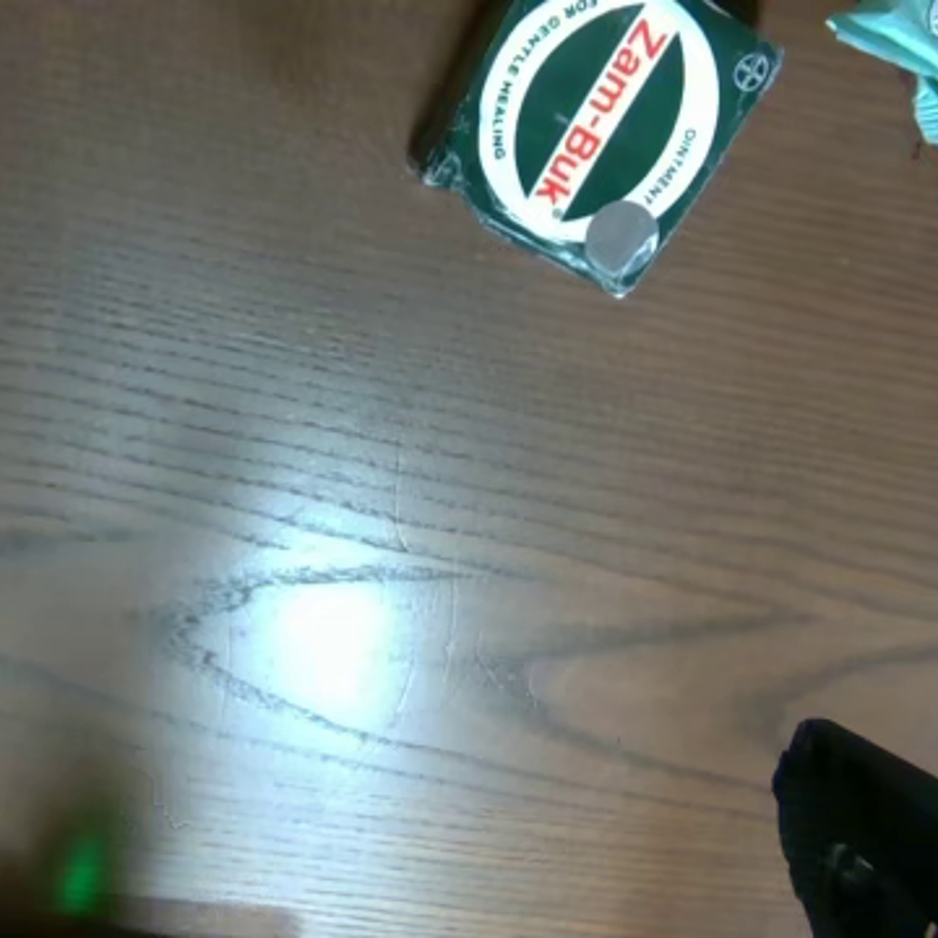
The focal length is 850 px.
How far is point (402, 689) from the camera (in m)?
0.29
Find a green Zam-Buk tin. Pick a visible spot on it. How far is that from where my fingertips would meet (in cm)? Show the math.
Where the fingertips would meet: at (355, 770), depth ≈ 9.5 cm
Green Zam-Buk tin: at (613, 89), depth ≈ 18.7 cm
Ahead = object depth - fingertip depth = 18.7 - 9.5 = 9.2 cm
Right of the fingertips ≈ 5.6 cm
Down from the fingertips ≈ -11.8 cm
Distance = √(ahead² + right² + down²) = √(9.2² + 5.6² + (-11.8)²) = 16.0 cm
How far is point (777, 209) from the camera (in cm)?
22.5
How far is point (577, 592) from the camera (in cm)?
27.6
